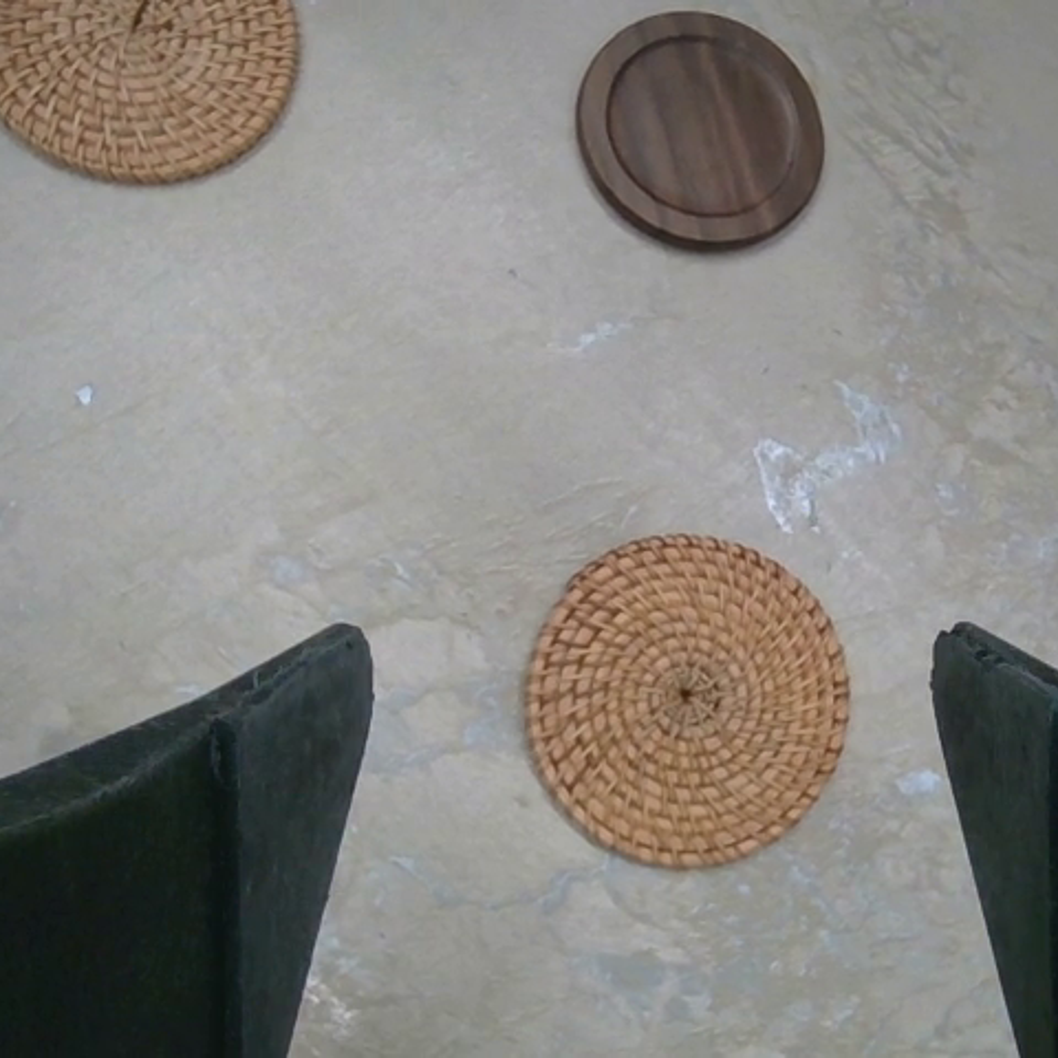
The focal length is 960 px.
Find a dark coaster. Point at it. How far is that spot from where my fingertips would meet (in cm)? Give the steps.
Where the fingertips would meet: at (651, 642), depth ≈ 15.0 cm
Dark coaster: at (699, 109), depth ≈ 33.9 cm
Ahead = object depth - fingertip depth = 33.9 - 15.0 = 18.9 cm
Right of the fingertips ≈ 1.5 cm
Down from the fingertips ≈ -17.0 cm
Distance = √(ahead² + right² + down²) = √(18.9² + 1.5² + (-17.0)²) = 25.5 cm
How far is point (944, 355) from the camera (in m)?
0.35
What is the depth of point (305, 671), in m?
0.12
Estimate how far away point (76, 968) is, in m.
0.07
